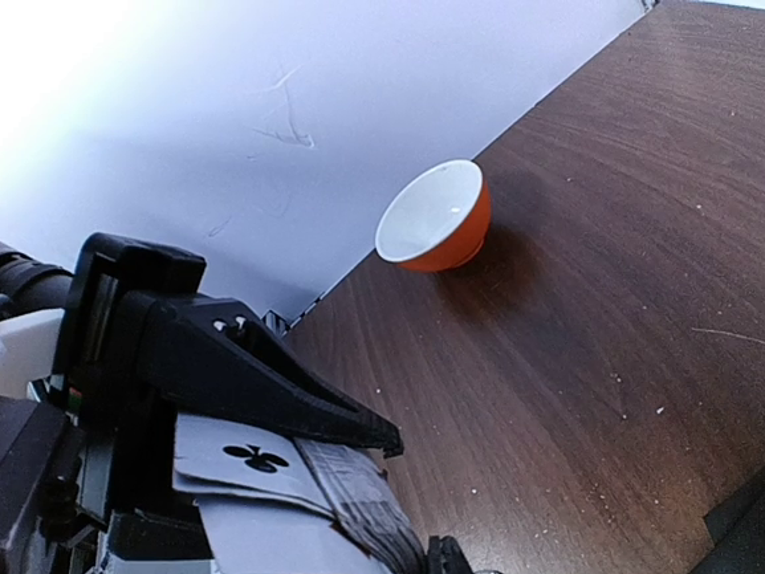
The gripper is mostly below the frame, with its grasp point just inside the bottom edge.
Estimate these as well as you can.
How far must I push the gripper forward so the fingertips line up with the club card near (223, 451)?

0.4 in

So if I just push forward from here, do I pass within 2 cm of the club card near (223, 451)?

no

